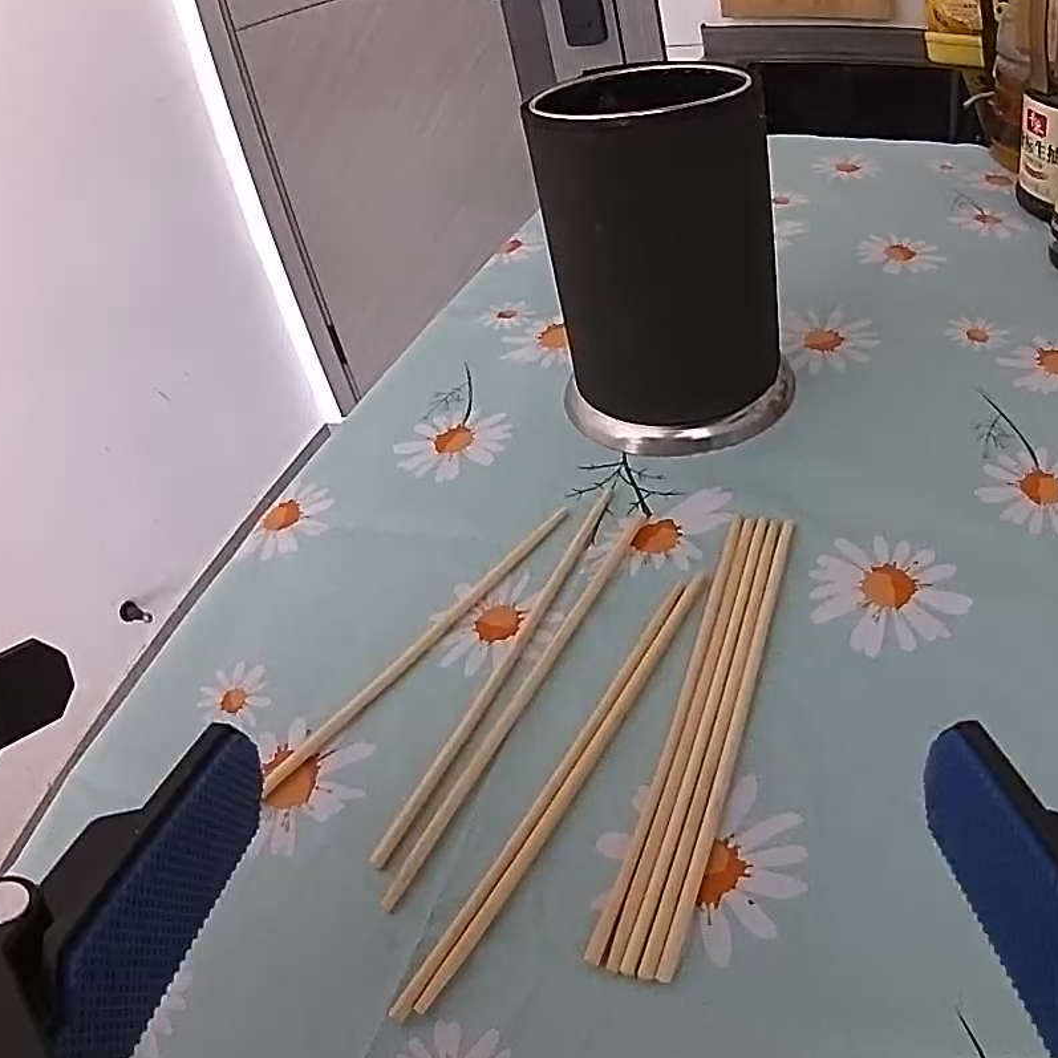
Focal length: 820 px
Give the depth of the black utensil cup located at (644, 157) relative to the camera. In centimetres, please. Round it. Somewhere near 30 centimetres.
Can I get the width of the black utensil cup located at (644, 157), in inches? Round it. Roughly 4 inches.
